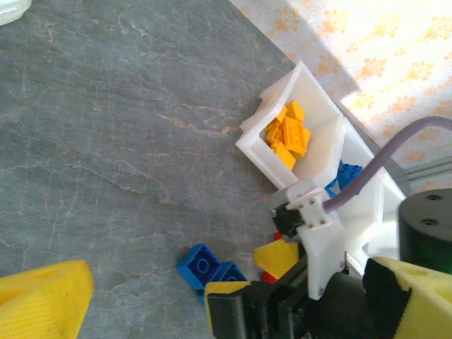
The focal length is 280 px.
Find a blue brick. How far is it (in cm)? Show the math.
Location: (200, 265)
Edges: (186, 279), (212, 253)
Size in the image = √((212 − 186)² + (279 − 253)²) = 37 px
Actual size ≈ 3.6 cm
Distance = focal length × actual size / size in the image = 280 × 3.6 / 37 = 27.2 cm
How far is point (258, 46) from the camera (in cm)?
51.8
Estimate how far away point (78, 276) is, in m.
0.088
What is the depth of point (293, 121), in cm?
44.0
